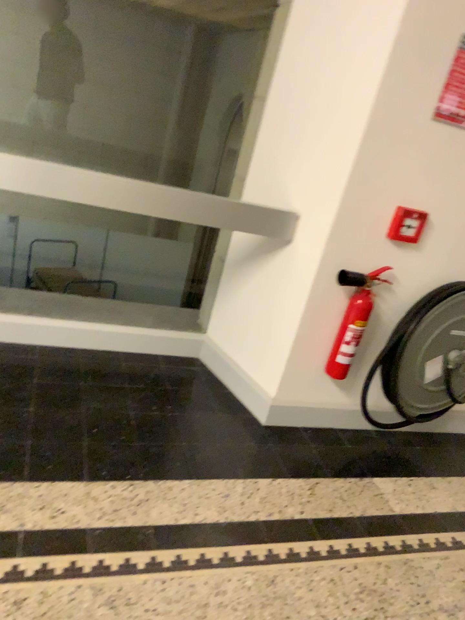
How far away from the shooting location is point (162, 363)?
2.65 metres

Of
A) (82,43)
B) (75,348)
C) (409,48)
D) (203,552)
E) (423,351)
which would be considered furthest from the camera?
(75,348)

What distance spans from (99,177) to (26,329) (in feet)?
3.15

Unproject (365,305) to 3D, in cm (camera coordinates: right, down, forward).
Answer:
(56, -1, 219)

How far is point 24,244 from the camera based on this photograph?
2371mm

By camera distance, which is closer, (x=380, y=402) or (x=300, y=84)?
(x=300, y=84)

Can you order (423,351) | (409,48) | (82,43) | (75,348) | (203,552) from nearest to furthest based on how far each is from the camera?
(203,552)
(409,48)
(82,43)
(423,351)
(75,348)

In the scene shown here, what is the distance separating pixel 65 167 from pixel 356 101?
111cm

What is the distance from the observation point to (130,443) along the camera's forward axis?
6.68 feet

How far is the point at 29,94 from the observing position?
207cm

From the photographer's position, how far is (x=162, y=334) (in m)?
2.73

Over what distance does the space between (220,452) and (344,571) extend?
645 millimetres

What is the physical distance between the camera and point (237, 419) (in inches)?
94.3

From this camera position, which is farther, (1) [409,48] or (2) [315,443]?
(2) [315,443]

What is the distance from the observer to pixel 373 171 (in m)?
2.01

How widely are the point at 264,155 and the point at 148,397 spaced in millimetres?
1232

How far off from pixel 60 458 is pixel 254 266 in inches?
47.0

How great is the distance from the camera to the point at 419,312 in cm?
216

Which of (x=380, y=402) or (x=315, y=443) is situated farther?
(x=380, y=402)

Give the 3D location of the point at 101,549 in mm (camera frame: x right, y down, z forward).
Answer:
(-405, 742, 1578)

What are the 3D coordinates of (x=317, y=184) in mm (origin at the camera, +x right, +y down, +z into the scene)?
(345, -511, 2117)

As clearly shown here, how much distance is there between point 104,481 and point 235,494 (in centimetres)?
48

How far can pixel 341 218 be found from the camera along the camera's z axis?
2.06 m
